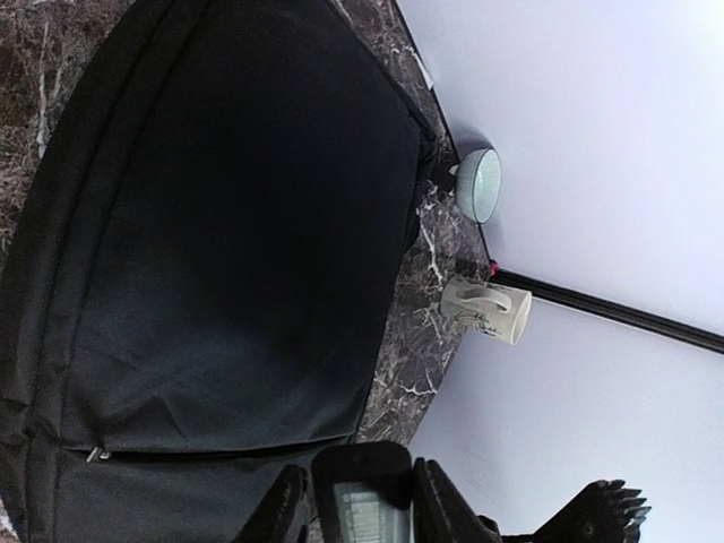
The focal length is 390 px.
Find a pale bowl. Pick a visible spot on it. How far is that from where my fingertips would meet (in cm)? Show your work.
Where the fingertips would meet: pixel (361, 478), depth ≈ 9.2 cm
Pale bowl: pixel (479, 184), depth ≈ 52.7 cm
Forward = object depth - fingertip depth = 52.7 - 9.2 = 43.5 cm
Right of the fingertips ≈ 17.9 cm
Down from the fingertips ≈ -18.0 cm
Distance = √(forward² + right² + down²) = √(43.5² + 17.9² + (-18.0)²) = 50.4 cm
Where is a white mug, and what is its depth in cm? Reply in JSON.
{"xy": [489, 311], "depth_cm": 58.4}
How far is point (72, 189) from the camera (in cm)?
13.1
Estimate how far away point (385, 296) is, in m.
0.32
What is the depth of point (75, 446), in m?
0.14
